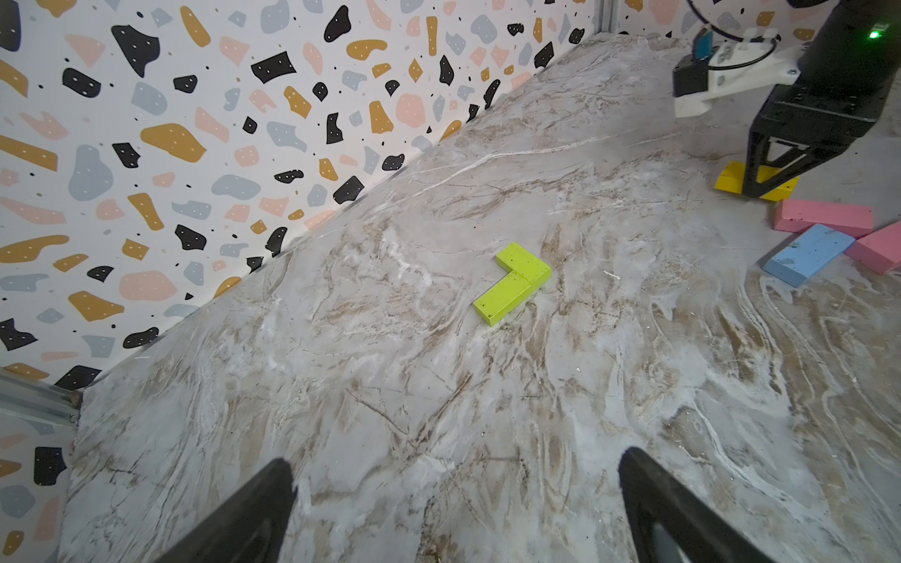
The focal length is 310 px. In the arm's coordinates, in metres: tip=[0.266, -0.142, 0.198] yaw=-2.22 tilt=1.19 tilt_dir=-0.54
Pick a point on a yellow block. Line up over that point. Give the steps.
Yellow block: at (730, 180)
Spot straight below the gripper: (507, 534)
Offset right in the image ≈ 0.286 m
Offset up in the image ≈ 0.293 m
Image right, in the arm's axes = (cos(yaw), sin(yaw)) = (cos(-2.22), sin(-2.22)) = (-0.605, -0.797)
Image up, in the arm's axes = (-sin(yaw), cos(yaw)) = (0.797, -0.605)
Move = offset right * image right + offset up * image up = 0.286 * (-0.605, -0.797) + 0.293 * (0.797, -0.605) = (0.060, -0.405) m
Goal = tip + move = (0.266, -0.142) + (0.060, -0.405) = (0.326, -0.547) m
Distance to move = sqrt(0.060^2 + (-0.405)^2) = 0.409 m
Lined up before moving (within 0.02 m)? 0.409 >= 0.02, so no
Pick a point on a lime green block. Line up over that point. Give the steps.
Lime green block: at (527, 270)
Spot straight below the gripper: (507, 534)
Offset right in the image ≈ 0.052 m
Offset up in the image ≈ 0.219 m
Image right, in the arm's axes = (cos(yaw), sin(yaw)) = (cos(-2.22), sin(-2.22)) = (-0.605, -0.797)
Image up, in the arm's axes = (-sin(yaw), cos(yaw)) = (0.797, -0.605)
Move = offset right * image right + offset up * image up = 0.052 * (-0.605, -0.797) + 0.219 * (0.797, -0.605) = (0.143, -0.174) m
Goal = tip + move = (0.266, -0.142) + (0.143, -0.174) = (0.409, -0.316) m
Distance to move = sqrt(0.143^2 + (-0.174)^2) = 0.225 m
Lined up before moving (within 0.02 m)? 0.225 >= 0.02, so no
